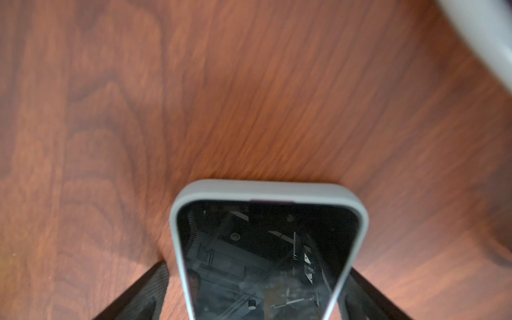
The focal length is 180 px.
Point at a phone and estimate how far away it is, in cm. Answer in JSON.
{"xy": [301, 230], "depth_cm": 7.0}
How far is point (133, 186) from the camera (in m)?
0.071
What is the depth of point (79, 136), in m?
0.062
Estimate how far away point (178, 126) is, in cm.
6.1
